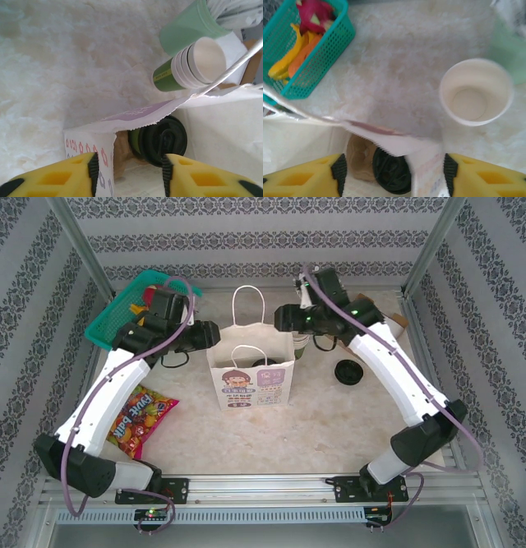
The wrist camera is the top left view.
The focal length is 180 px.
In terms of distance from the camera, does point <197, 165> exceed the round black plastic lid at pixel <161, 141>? No.
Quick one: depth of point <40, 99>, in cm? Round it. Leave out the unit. 32
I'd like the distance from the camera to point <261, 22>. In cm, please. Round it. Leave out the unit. 69
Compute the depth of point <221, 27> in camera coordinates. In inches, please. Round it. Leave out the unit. 14
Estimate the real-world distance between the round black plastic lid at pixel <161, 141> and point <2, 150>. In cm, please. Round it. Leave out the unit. 26
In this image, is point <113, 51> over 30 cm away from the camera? Yes.
